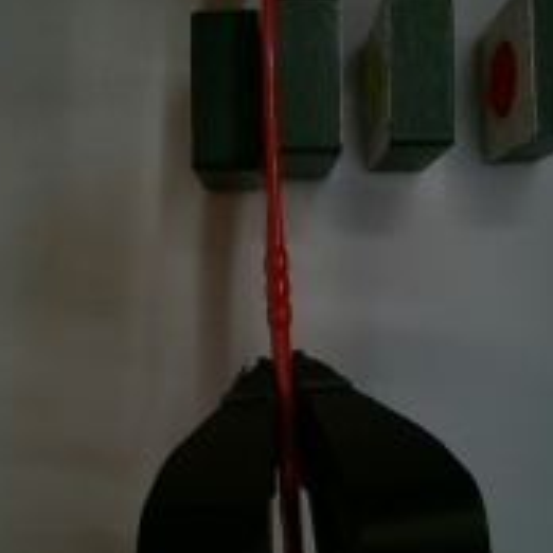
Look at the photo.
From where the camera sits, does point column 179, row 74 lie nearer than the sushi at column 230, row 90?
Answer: Nope
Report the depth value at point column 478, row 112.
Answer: I'd estimate 19.0 cm.
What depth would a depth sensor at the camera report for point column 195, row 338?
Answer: It's 18.9 cm away.
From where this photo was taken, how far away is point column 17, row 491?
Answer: It's about 18.9 cm away.
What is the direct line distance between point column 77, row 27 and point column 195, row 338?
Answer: Around 9.9 cm, point to point.
